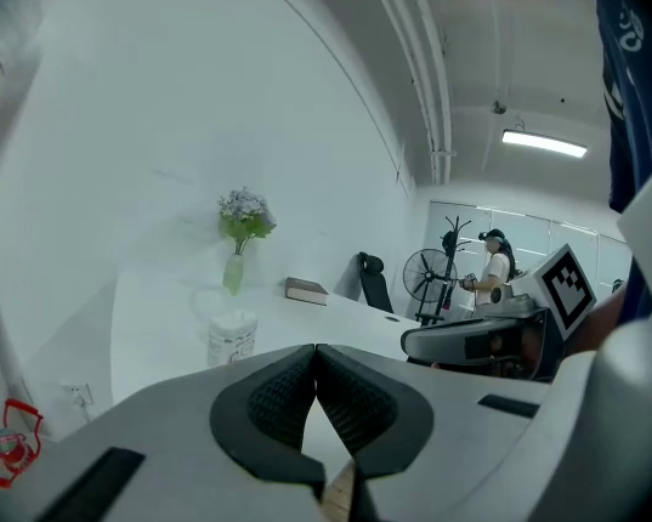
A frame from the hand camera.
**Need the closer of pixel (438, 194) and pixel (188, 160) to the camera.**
Pixel (188, 160).

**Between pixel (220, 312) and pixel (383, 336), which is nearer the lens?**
Pixel (220, 312).

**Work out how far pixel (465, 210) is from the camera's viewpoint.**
298.6 centimetres.

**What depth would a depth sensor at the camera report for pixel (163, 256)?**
43.8 centimetres.

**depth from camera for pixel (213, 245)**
56.9 centimetres.

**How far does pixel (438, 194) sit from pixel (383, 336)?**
373.3 centimetres.

